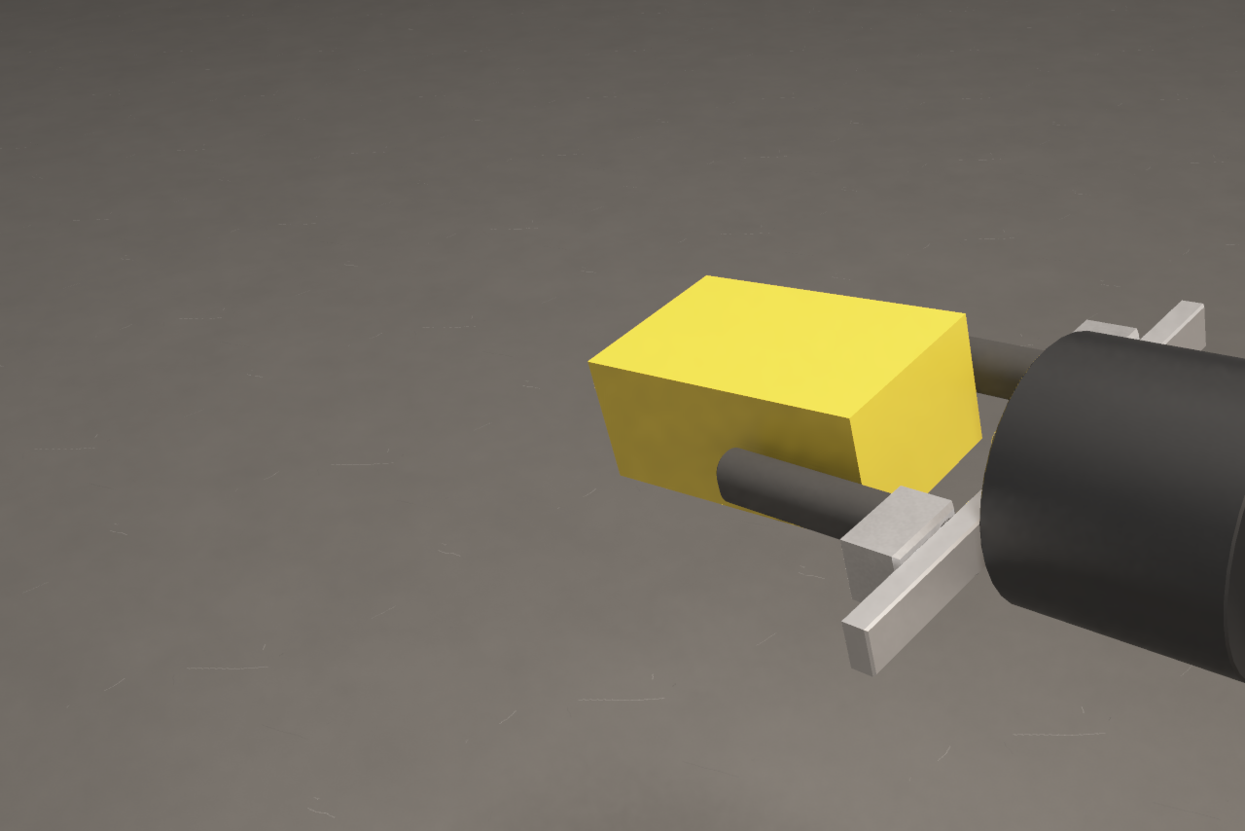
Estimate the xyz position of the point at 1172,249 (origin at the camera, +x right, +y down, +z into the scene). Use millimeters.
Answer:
(431, -130, 1105)

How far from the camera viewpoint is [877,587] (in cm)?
26.1

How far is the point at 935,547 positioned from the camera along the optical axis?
268mm

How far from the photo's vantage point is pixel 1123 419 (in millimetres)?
253

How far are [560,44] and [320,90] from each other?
1.040 ft

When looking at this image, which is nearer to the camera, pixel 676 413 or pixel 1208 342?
pixel 676 413

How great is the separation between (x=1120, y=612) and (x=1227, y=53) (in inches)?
60.18

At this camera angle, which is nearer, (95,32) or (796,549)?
(796,549)

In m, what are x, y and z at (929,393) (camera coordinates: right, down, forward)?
(0.068, -0.005, 0.315)

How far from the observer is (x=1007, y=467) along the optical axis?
0.869ft

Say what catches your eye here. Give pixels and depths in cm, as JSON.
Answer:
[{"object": "block", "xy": [789, 388], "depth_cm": 31.0}]

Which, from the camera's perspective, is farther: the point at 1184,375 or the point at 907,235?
the point at 907,235

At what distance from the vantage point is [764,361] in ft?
1.06

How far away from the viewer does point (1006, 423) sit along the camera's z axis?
267 millimetres

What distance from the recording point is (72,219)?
4.206 feet

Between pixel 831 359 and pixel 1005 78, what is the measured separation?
4.370ft

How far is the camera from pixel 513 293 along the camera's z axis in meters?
1.09

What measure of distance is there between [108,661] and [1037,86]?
46.09 inches
